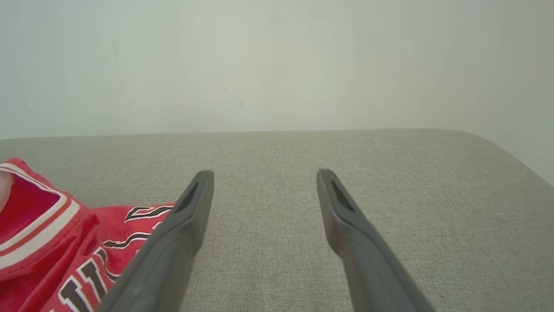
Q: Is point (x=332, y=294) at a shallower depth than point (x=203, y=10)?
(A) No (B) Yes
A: B
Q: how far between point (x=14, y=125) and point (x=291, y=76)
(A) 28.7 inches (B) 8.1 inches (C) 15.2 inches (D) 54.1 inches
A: A
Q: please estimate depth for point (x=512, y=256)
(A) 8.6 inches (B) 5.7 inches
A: A
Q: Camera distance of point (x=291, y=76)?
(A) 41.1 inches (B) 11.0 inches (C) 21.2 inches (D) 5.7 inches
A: C
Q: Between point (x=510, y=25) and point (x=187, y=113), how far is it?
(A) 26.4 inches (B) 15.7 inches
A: A
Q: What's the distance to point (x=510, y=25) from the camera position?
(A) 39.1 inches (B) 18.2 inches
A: B
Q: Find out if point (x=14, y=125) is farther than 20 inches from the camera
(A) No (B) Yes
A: B
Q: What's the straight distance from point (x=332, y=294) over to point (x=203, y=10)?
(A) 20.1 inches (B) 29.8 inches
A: A
